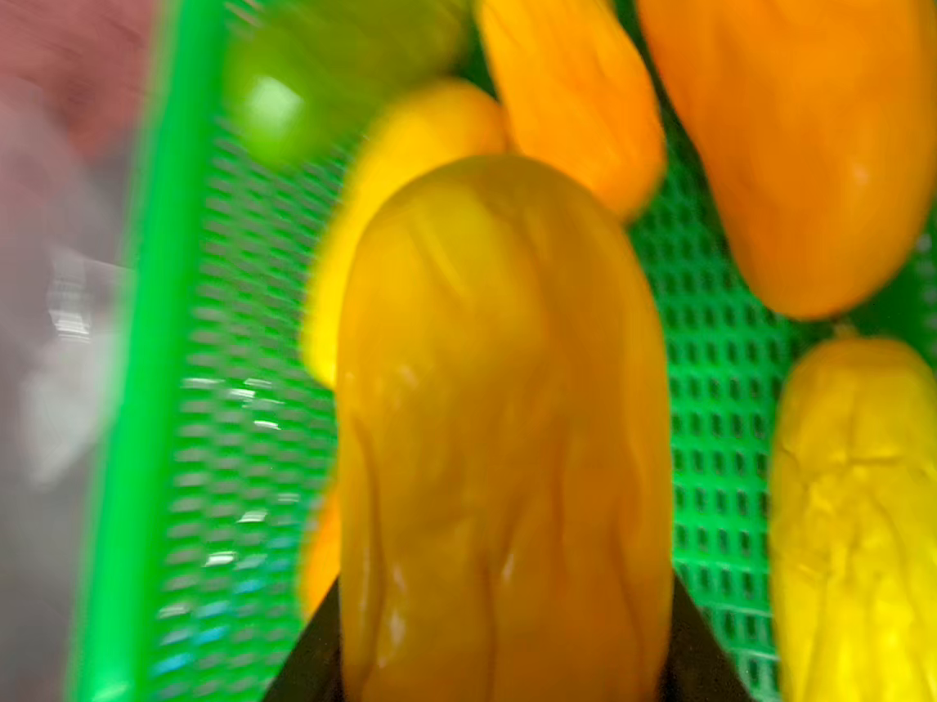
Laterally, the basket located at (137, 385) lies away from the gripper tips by 12 centimetres to the left.
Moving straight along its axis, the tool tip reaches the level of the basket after 8 centimetres.
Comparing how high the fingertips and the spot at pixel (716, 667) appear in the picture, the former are higher.
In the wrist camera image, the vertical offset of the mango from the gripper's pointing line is 4 centimetres up.
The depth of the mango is 7 centimetres.
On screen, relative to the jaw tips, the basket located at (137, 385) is higher.
